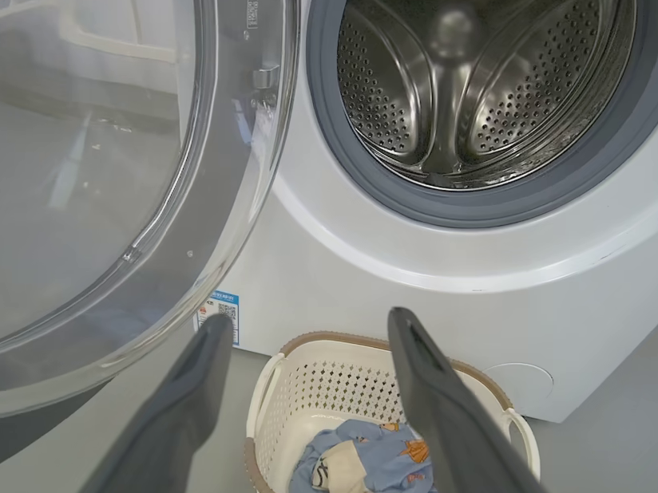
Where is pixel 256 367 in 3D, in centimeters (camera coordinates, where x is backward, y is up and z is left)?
(-57.2, -17.8, 10.5)

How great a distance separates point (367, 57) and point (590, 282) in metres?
0.399

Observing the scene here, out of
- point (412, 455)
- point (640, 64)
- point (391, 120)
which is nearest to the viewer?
point (640, 64)

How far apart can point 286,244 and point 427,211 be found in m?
0.158

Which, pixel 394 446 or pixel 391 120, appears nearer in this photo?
pixel 394 446

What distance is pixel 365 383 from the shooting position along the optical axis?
20.13 inches

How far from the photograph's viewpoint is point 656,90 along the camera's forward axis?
31.6cm

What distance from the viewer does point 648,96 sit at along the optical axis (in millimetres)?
320

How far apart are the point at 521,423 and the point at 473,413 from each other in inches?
16.10

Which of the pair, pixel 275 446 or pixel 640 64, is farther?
pixel 275 446

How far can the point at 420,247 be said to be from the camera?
441 millimetres

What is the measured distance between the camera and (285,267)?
466mm

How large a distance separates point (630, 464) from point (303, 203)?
57.4 centimetres

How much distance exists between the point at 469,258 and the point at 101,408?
0.489m

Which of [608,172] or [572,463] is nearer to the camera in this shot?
[608,172]

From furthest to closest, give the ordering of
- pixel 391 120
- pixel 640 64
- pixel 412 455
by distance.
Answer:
1. pixel 391 120
2. pixel 412 455
3. pixel 640 64

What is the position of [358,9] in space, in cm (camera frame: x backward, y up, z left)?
(-52.0, 31.2, -4.0)

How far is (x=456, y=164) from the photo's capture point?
0.675m

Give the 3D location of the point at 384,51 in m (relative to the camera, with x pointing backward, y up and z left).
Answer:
(-0.561, 0.276, -0.079)

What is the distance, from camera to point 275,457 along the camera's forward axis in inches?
18.13

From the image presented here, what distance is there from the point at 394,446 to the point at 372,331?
0.136m

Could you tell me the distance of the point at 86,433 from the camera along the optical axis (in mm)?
463

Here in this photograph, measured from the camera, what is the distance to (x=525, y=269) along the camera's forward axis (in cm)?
43.1
